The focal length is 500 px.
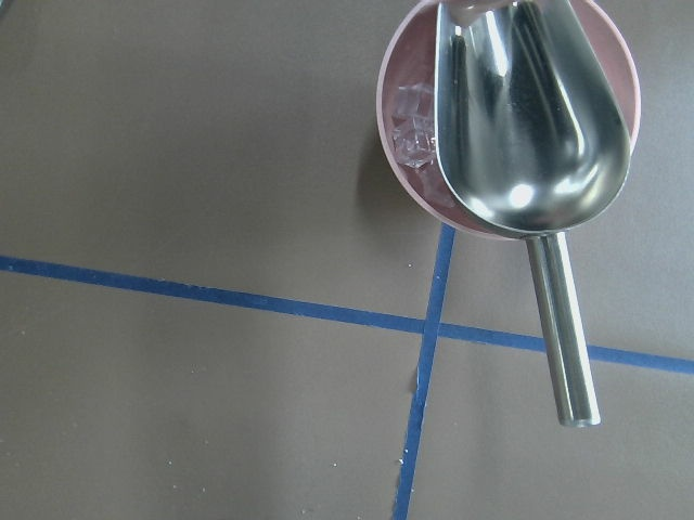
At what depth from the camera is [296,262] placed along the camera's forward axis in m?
0.345

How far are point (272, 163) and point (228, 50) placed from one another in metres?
0.081

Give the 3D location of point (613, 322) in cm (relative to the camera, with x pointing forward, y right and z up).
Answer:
(35.8, 18.9, -4.6)

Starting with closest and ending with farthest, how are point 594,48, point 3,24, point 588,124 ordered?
point 588,124, point 594,48, point 3,24

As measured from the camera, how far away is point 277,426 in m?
0.347

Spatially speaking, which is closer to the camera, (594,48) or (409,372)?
(594,48)

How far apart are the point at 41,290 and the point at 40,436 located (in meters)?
0.099

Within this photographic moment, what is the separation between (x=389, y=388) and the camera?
35.0 centimetres

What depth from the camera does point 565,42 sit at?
0.880 feet

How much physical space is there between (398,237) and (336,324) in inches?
2.91

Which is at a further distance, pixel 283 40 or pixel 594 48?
pixel 283 40

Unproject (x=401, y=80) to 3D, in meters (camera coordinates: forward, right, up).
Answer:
(0.308, 0.033, 0.109)

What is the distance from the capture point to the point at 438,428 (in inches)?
13.89

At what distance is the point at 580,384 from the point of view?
241 millimetres

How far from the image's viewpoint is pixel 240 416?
34.5 centimetres

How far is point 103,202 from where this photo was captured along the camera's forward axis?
0.337 m

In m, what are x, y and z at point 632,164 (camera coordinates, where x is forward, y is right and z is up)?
(0.356, 0.202, 0.067)

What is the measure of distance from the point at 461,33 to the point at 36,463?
1.263 ft

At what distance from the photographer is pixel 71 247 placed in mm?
337

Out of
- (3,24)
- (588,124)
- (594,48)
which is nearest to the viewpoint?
(588,124)

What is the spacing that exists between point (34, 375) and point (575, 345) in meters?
0.338

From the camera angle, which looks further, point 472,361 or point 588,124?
point 472,361

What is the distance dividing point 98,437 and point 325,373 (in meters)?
0.160
